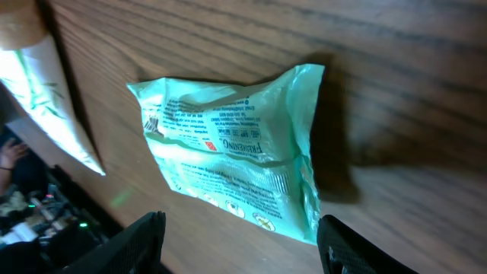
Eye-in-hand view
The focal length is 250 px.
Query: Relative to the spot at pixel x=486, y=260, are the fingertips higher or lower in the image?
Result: higher
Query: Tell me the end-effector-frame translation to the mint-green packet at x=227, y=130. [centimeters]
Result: 0.6 cm left, then 2.8 cm up, then 2.7 cm forward
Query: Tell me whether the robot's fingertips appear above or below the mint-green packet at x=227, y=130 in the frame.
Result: below
